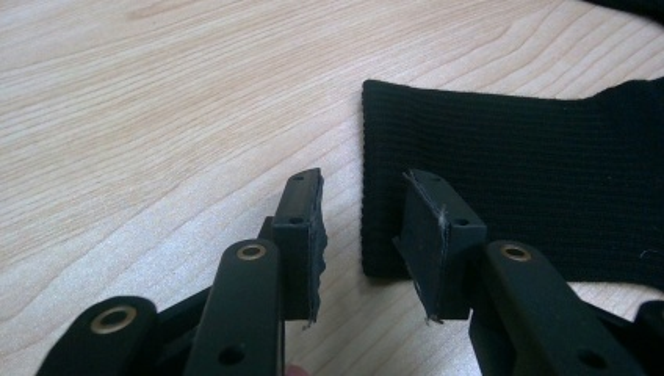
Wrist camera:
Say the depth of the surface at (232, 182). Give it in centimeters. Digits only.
12.0
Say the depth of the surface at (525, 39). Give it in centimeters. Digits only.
15.7
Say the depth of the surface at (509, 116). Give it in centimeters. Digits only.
13.3
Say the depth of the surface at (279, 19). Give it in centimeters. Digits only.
15.8
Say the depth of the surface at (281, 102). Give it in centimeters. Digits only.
13.6
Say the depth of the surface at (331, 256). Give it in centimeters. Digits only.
11.0
